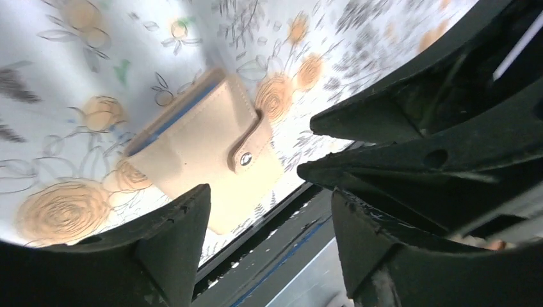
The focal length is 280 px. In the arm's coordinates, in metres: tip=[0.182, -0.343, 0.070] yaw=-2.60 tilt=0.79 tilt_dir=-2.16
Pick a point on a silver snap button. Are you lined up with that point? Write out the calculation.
Silver snap button: at (248, 157)
Where the gripper would land if it went straight down: (220, 156)
Gap right in the image: about 0.018 m
Gap up in the image: about -0.006 m
Image right, in the arm's axes = (cos(yaw), sin(yaw)) = (cos(-2.60), sin(-2.60)) = (-0.857, -0.516)
Image up, in the arm's axes = (-sin(yaw), cos(yaw)) = (0.516, -0.857)
Move = gap right * image right + gap up * image up = 0.018 * (-0.857, -0.516) + (-0.006) * (0.516, -0.857) = (-0.019, -0.004) m
Goal = tip + move = (0.182, -0.343) + (-0.019, -0.004) = (0.163, -0.347) m
Distance to move = sqrt((-0.019)^2 + (-0.004)^2) = 0.019 m
Lined up (within 0.02 m)? 0.019 < 0.02, so yes
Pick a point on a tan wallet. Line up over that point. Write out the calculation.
Tan wallet: at (212, 149)
Where the gripper would land if it went straight down: (220, 156)
Gap right in the image: about -0.005 m
Gap up in the image: about 0.007 m
Image right, in the arm's axes = (cos(yaw), sin(yaw)) = (cos(-2.60), sin(-2.60)) = (-0.857, -0.516)
Image up, in the arm's axes = (-sin(yaw), cos(yaw)) = (0.516, -0.857)
Move = gap right * image right + gap up * image up = -0.005 * (-0.857, -0.516) + 0.007 * (0.516, -0.857) = (0.008, -0.003) m
Goal = tip + move = (0.182, -0.343) + (0.008, -0.003) = (0.190, -0.346) m
Distance to move = sqrt(0.008^2 + (-0.003)^2) = 0.009 m
Already lined up (within 0.02 m)? 0.009 < 0.02, so yes
